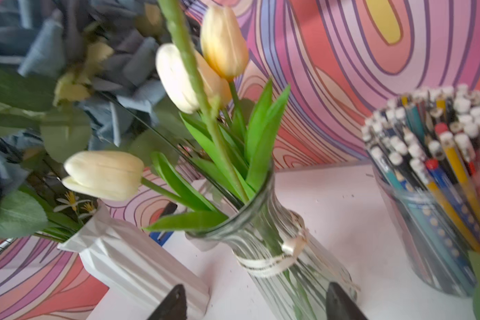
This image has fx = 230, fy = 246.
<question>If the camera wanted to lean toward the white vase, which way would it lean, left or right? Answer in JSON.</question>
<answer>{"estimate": "left"}</answer>
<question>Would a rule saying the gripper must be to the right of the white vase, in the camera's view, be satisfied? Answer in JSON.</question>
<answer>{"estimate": "yes"}</answer>
